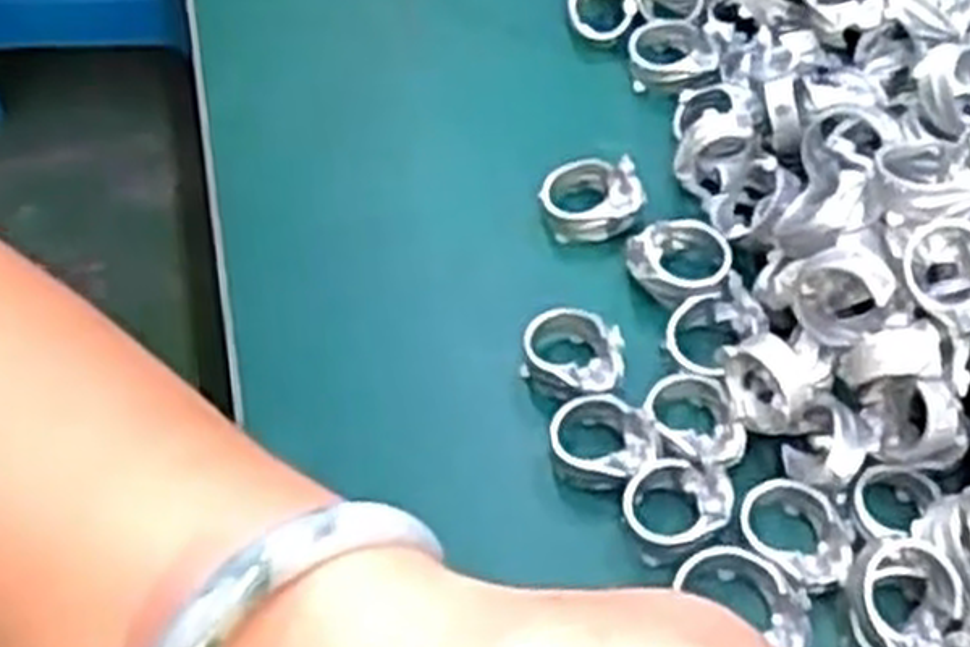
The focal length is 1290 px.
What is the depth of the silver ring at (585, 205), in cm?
38.1
